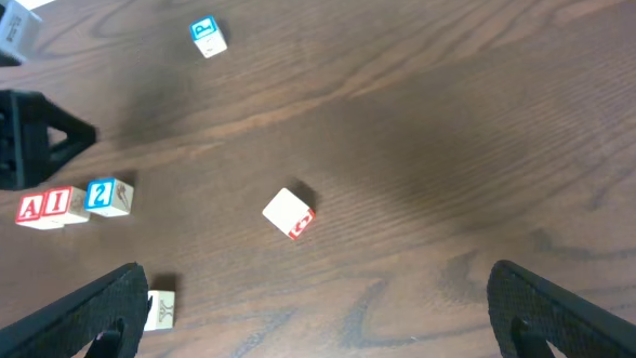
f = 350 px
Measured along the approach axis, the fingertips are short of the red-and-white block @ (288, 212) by 7.2in.
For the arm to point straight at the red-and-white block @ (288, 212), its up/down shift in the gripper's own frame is 3.6in down.
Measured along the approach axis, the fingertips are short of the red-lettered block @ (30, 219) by 8.5in.
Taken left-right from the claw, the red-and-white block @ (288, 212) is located 0.9in to the left.
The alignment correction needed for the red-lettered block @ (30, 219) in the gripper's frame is 11.0in to the left and 4.8in down.
